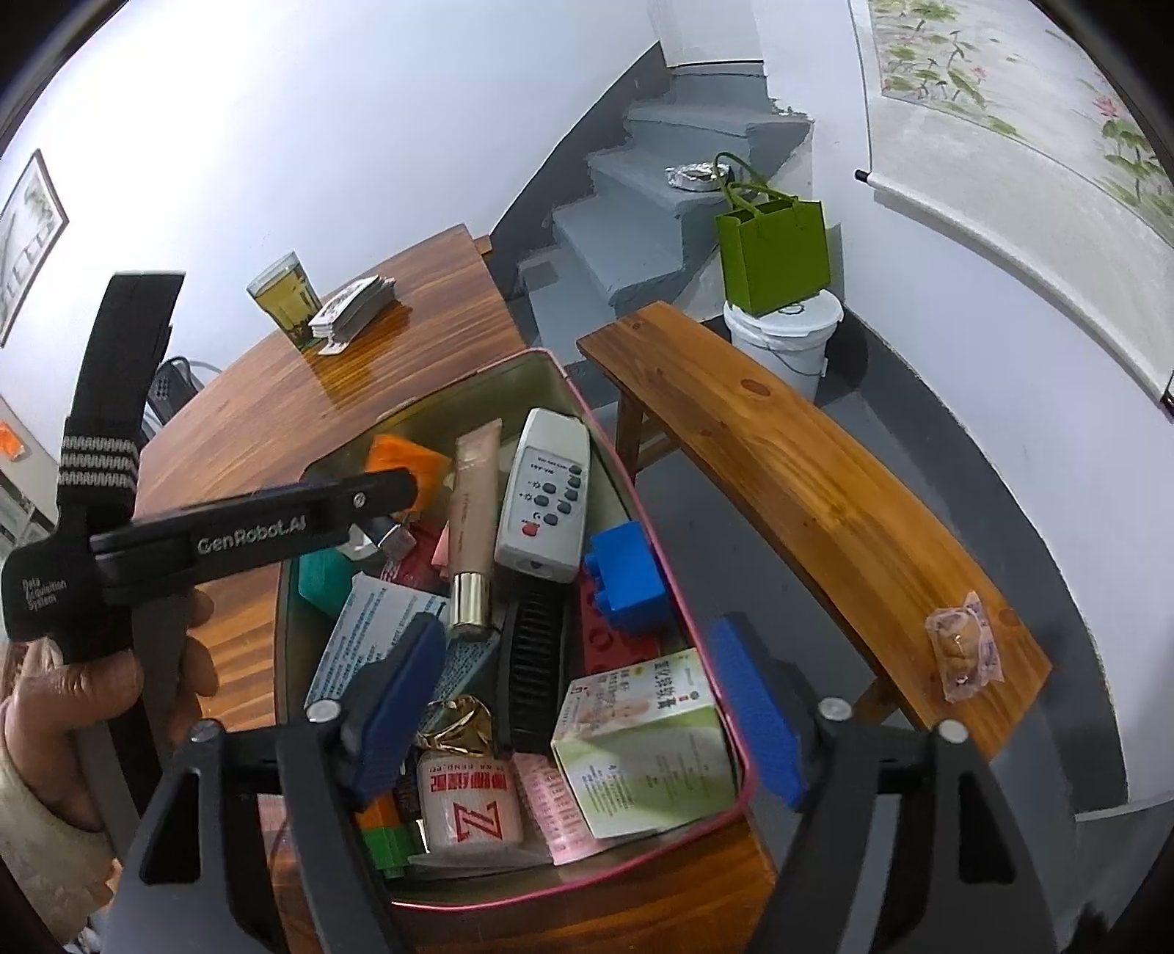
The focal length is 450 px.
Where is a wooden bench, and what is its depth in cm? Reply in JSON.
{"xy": [808, 478], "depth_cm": 56.3}
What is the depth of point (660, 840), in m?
0.11
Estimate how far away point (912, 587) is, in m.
0.43
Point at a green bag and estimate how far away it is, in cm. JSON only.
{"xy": [775, 254], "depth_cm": 86.6}
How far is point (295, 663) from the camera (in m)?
0.18
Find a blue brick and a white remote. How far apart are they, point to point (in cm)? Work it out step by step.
Blue brick: pixel (624, 577), depth ≈ 15.0 cm
White remote: pixel (547, 496), depth ≈ 20.8 cm
Gap in the image plane ≈ 4.1 cm
Depth gap = 20.8 − 15.0 = 5.8 cm
Straight-line distance = √(gap in the image plane² + depth gap²) = √(4.1² + 5.8²) = 7.1 cm
